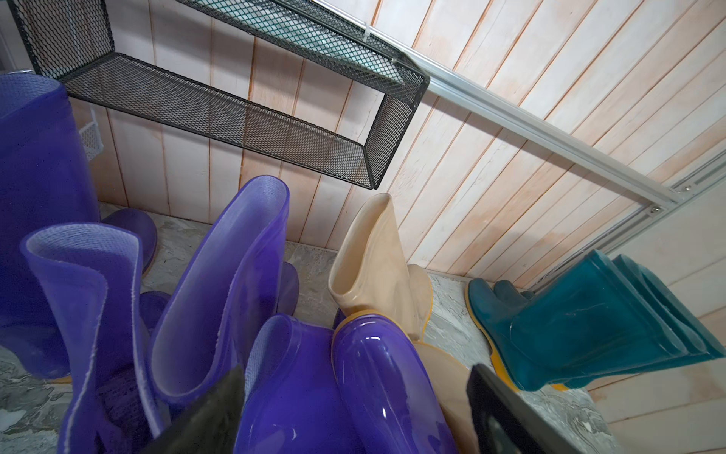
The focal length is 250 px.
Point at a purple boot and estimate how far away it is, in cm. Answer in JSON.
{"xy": [389, 398], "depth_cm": 21.9}
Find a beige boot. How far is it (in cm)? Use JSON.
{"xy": [371, 281], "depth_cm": 25.7}
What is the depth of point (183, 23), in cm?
31.8
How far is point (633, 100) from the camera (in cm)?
44.0
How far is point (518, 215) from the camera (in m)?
0.60
